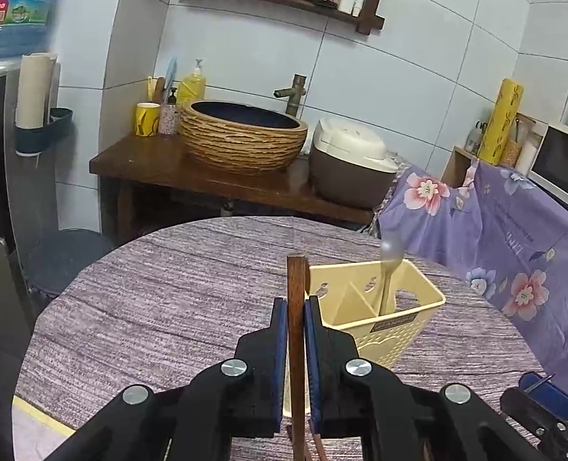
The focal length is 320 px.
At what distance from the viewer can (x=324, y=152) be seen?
30.28 inches

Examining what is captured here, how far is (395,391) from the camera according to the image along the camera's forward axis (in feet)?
0.218

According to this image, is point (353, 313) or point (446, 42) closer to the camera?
point (353, 313)

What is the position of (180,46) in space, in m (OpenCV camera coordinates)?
(-0.389, -0.674, 0.991)

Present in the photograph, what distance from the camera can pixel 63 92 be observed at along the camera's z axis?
0.676 m

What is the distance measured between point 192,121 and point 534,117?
1.281 metres

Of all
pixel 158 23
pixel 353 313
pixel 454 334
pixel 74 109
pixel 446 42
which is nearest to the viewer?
pixel 353 313

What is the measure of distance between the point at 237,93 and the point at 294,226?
698 mm

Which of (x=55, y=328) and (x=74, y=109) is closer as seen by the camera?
(x=55, y=328)

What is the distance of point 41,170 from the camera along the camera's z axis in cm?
69.8

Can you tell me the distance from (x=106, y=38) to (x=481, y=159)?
1338 mm

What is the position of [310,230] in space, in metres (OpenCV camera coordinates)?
(0.054, 0.000, 0.654)

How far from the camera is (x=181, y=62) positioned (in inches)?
40.24

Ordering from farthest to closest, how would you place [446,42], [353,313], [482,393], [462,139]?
1. [462,139]
2. [446,42]
3. [482,393]
4. [353,313]

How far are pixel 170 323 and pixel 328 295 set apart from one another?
0.203 meters

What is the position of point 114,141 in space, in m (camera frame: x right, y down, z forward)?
(-0.528, -0.272, 0.862)

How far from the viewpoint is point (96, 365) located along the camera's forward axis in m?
0.281

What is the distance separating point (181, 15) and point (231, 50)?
0.245m

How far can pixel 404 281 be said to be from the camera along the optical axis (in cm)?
31.6

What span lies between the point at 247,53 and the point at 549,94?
1205 mm

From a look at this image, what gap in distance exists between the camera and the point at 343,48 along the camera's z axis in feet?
3.388

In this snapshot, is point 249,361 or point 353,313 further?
point 353,313

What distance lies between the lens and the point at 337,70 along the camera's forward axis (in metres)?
1.075
